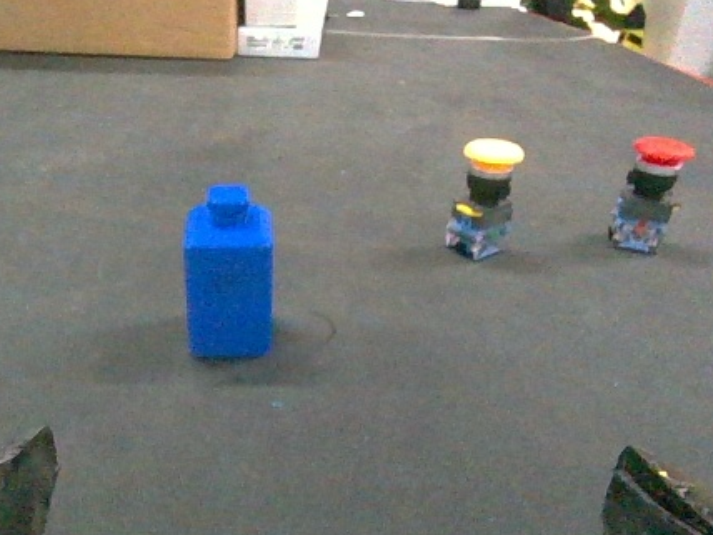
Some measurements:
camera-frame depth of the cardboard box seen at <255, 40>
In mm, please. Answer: 1159 mm.
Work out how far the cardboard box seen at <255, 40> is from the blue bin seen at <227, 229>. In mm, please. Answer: 910 mm.
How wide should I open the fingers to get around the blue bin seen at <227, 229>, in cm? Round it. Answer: 5 cm.
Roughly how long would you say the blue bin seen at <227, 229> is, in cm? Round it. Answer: 10 cm.
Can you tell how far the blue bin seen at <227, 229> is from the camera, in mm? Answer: 359 mm.
